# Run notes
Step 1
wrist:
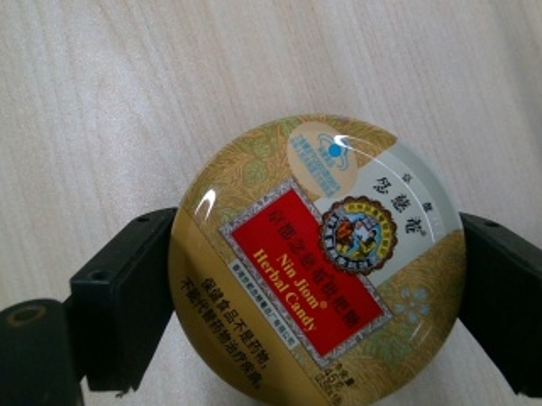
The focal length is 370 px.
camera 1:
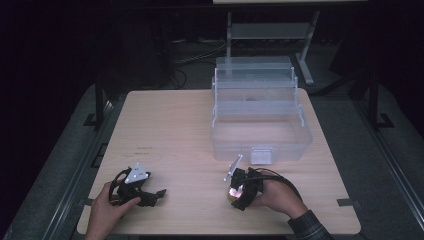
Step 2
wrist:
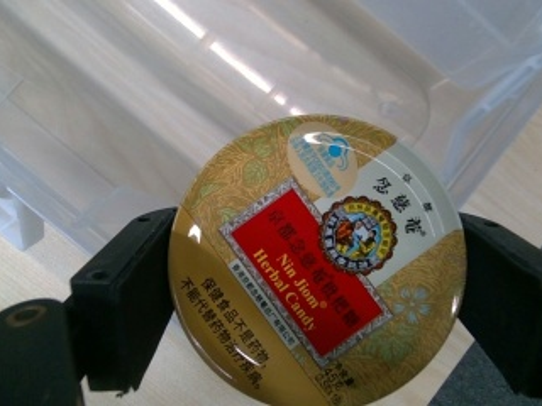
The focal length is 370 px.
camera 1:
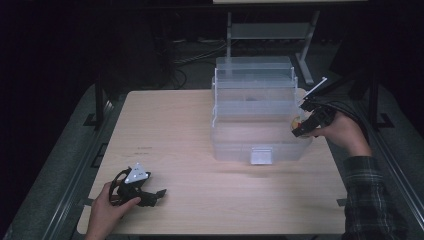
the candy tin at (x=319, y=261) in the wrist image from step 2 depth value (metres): 0.073
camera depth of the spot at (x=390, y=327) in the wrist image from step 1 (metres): 0.073
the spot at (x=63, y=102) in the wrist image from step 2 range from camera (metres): 0.227
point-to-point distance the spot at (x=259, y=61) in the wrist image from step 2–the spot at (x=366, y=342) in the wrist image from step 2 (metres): 0.200
